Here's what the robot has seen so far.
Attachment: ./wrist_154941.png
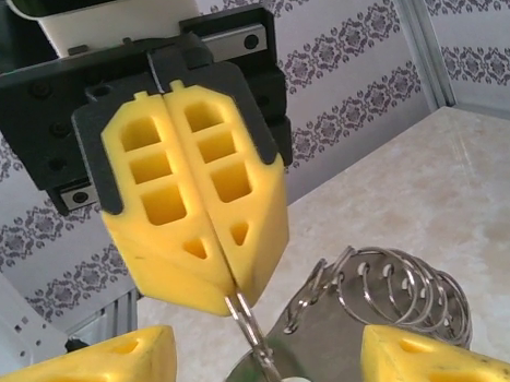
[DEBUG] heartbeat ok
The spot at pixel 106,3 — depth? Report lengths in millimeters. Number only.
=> 128
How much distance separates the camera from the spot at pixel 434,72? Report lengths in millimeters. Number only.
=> 849
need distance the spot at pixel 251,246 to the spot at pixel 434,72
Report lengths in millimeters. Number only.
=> 862
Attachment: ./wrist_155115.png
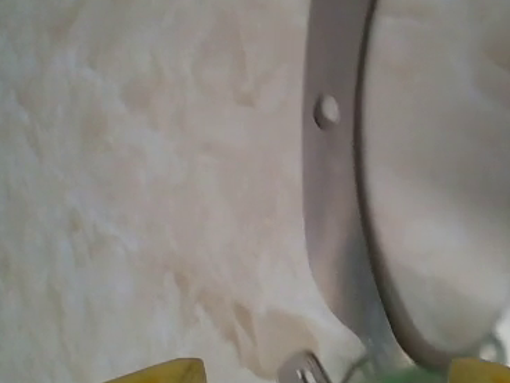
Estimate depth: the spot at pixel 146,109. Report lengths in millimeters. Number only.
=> 219
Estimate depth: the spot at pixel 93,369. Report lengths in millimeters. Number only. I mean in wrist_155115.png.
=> 276
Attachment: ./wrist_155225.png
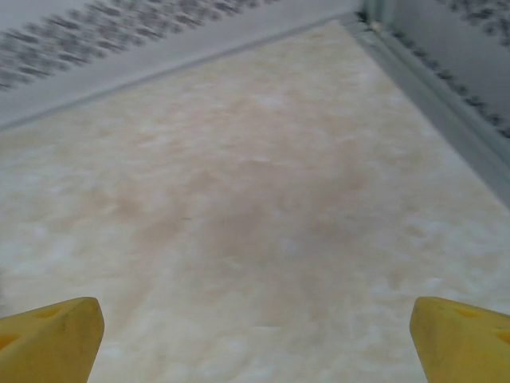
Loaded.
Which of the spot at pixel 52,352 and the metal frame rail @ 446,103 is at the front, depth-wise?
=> spot at pixel 52,352
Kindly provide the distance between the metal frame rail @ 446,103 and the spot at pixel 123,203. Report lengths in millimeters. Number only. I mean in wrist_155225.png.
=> 393
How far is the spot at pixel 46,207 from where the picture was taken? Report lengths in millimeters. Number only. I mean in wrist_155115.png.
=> 307
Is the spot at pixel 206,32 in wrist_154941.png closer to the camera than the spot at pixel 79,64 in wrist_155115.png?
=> yes
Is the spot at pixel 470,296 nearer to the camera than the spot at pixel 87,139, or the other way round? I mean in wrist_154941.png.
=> spot at pixel 87,139
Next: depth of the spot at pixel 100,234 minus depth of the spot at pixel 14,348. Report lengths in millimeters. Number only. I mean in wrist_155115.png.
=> -109
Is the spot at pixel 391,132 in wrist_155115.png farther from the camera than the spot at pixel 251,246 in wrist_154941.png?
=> yes
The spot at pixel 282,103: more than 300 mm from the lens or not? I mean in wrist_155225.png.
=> yes
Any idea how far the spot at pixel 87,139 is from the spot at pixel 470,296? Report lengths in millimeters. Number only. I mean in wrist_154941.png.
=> 457
